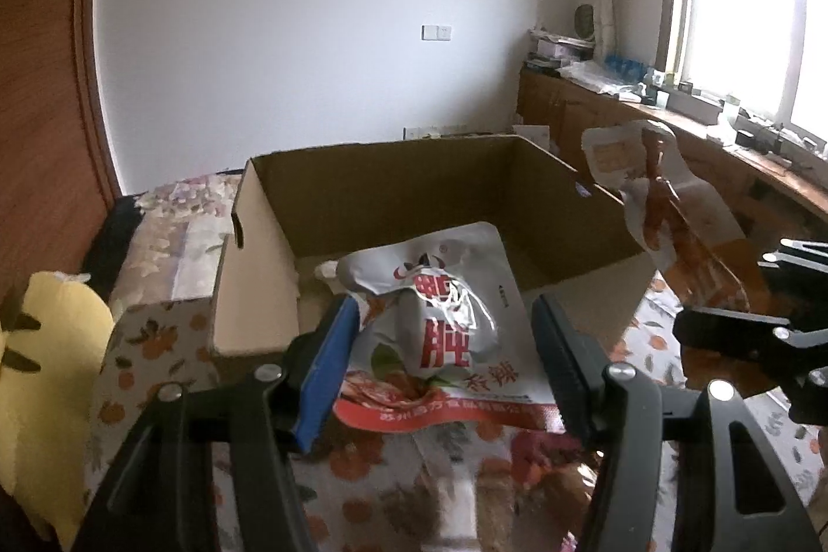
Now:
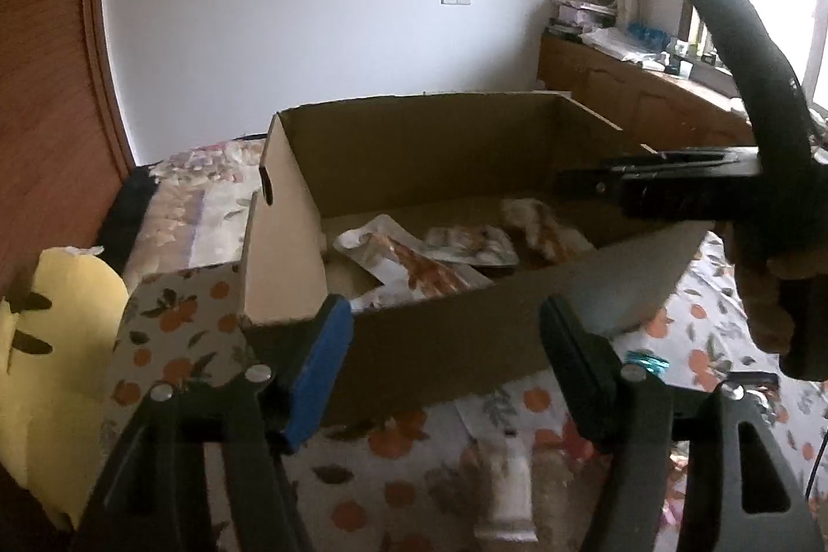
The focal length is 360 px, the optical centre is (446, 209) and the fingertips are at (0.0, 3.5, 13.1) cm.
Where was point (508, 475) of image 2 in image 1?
[454, 498]
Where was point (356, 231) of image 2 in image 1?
[334, 262]
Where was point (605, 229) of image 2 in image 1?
[560, 264]
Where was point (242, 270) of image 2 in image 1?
[213, 306]
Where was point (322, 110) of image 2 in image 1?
[292, 157]
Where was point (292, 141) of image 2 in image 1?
[265, 185]
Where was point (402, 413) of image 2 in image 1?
[361, 438]
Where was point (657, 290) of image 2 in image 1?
[611, 324]
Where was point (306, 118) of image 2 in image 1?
[278, 164]
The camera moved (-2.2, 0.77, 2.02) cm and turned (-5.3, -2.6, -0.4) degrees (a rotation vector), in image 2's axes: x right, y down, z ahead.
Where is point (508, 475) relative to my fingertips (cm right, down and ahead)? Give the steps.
Same point in image 1: (454, 498)
Lens distortion: too large to triangulate
Depth ≈ 14.8 cm
Right of the camera ≈ 3.2 cm
Down from the camera ≈ 13.9 cm
Offset = (right, down, depth) - fingertips = (3.2, 13.9, 14.8) - (0.0, 3.5, 13.1) = (3.2, 10.4, 1.7) cm
Would the fingertips close on that exact spot? no
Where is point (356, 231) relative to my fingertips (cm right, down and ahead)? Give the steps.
Same point in image 1: (334, 262)
Lens distortion: too large to triangulate
Depth ≈ 33.1 cm
Right of the camera ≈ -8.5 cm
Down from the camera ≈ 2.1 cm
Offset = (right, down, depth) - fingertips = (-8.5, 2.1, 33.1) - (0.0, 3.5, 13.1) = (-8.5, -1.4, 20.0) cm
Would the fingertips close on that exact spot? no
